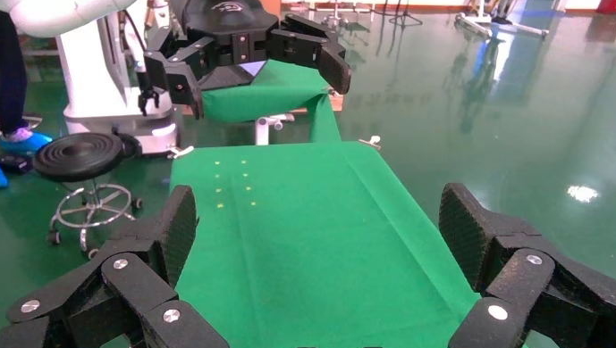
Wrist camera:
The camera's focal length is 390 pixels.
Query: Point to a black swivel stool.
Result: [88, 157]
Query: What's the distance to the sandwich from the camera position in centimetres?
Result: I don't see a sandwich.
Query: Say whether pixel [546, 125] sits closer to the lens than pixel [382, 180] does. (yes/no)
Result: No
